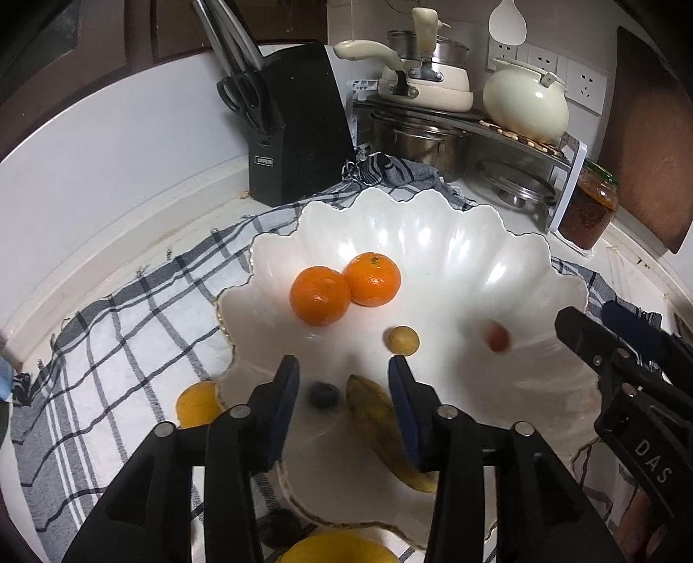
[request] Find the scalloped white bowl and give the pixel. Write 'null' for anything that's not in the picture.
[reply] column 540, row 255
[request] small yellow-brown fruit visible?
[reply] Yes
